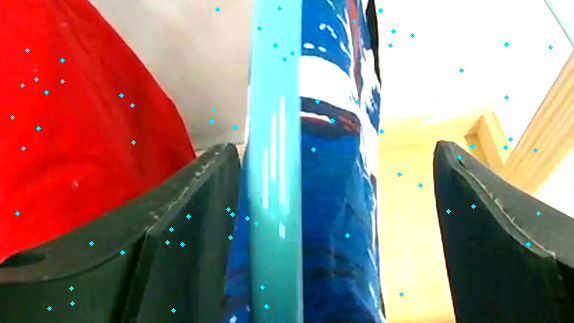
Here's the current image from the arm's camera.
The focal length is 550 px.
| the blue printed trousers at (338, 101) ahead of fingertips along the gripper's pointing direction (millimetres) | 45 |
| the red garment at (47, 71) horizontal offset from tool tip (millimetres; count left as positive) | 120 |
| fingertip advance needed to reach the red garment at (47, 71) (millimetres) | 67 |
